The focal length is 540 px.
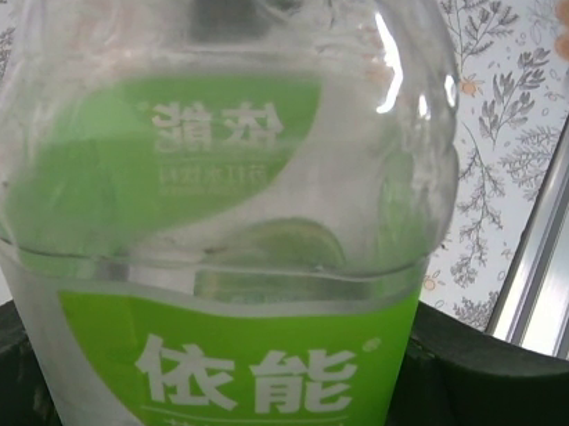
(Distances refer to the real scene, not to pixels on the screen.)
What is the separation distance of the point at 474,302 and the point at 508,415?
1.149ft

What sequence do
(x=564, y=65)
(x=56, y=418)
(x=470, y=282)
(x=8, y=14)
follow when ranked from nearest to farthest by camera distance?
1. (x=56, y=418)
2. (x=470, y=282)
3. (x=8, y=14)
4. (x=564, y=65)

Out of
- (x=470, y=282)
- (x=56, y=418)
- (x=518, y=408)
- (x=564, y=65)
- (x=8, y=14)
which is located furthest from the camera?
(x=564, y=65)

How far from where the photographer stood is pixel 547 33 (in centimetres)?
48.5

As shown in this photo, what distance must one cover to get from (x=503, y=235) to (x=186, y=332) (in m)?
0.382

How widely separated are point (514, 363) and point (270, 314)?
33 mm

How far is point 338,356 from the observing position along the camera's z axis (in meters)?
0.071

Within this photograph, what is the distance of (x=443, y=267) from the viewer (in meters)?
0.396

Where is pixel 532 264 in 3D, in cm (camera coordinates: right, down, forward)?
(17.2, 3.6, 40.5)

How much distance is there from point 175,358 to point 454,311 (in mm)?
345

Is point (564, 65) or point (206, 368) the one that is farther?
point (564, 65)

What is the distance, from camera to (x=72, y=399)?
0.250 ft

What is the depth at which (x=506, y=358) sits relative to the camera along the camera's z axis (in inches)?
3.03

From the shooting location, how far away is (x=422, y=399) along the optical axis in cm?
7.5

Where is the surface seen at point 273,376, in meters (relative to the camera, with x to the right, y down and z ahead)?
(-0.002, 0.021, 0.070)

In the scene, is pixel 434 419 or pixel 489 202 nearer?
pixel 434 419

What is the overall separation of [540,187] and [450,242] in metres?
0.088

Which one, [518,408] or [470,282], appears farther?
[470,282]

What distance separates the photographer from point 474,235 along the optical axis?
407 mm

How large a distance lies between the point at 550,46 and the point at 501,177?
14.1cm

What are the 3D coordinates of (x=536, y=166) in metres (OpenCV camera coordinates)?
(0.189, -0.036, 0.435)

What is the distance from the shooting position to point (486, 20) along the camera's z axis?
48.4cm

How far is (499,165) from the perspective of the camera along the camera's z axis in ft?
1.415
